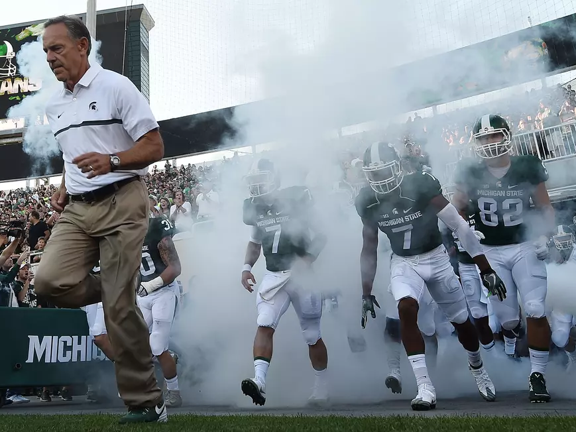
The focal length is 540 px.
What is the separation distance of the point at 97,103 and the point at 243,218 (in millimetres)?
2128

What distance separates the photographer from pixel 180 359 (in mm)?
5175

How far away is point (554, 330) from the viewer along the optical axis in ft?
14.2

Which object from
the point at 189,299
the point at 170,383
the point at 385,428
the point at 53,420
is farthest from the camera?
the point at 189,299

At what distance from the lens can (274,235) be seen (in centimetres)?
422

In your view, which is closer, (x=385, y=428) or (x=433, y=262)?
(x=385, y=428)

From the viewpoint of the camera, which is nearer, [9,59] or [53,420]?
[53,420]

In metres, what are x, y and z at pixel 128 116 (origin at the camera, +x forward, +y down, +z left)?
(2.39, -0.44, 0.71)

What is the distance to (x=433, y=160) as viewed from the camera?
5.07m

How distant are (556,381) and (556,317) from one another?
56 centimetres

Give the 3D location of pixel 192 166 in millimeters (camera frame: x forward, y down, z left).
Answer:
(14568, -1332, 2576)

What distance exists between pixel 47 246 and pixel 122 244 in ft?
1.16

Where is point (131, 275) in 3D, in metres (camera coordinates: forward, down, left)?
(2.35, 0.26, 0.68)

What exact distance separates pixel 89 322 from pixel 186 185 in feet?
21.8

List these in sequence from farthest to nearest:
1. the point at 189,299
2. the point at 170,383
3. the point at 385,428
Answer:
the point at 189,299 > the point at 170,383 > the point at 385,428

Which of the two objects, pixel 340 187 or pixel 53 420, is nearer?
pixel 53 420

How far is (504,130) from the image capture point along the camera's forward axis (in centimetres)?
380

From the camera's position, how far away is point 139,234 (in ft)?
7.89

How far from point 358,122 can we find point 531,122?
4.12 meters

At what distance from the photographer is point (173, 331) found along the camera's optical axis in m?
5.25

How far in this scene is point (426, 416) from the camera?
252 centimetres

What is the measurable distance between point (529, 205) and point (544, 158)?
15.2ft

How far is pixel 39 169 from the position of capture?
788 inches
